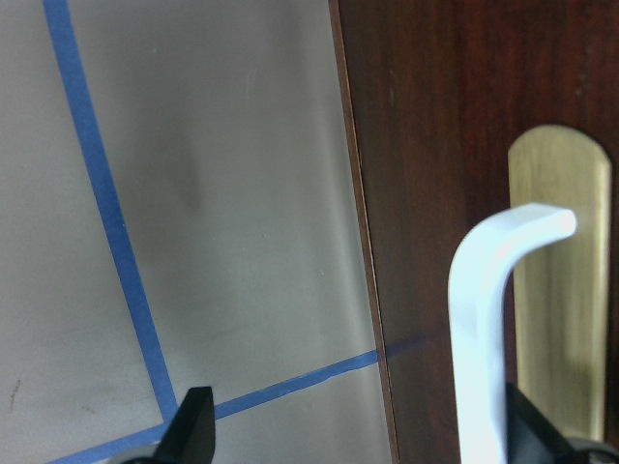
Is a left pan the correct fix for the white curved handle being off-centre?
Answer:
no
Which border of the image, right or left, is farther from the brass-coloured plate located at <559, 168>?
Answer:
left
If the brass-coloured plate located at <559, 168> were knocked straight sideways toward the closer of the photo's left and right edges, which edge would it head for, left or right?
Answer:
right
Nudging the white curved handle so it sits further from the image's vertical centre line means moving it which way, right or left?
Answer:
right
